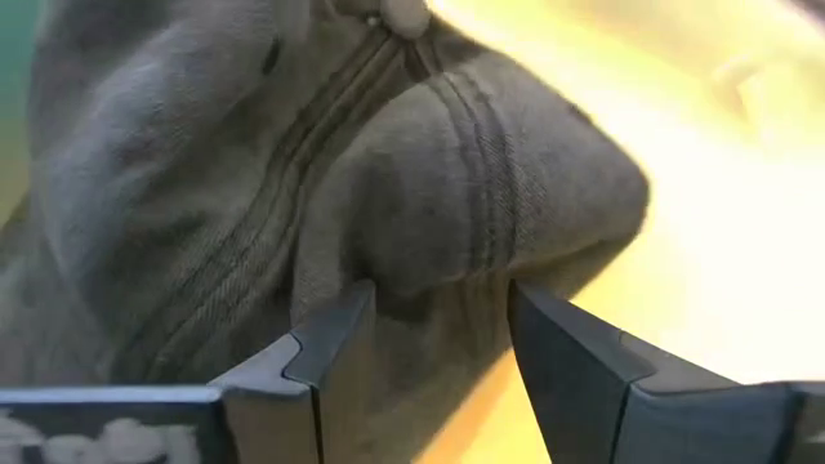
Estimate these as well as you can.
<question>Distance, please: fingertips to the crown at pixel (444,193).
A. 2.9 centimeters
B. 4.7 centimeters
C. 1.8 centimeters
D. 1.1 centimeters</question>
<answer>A</answer>
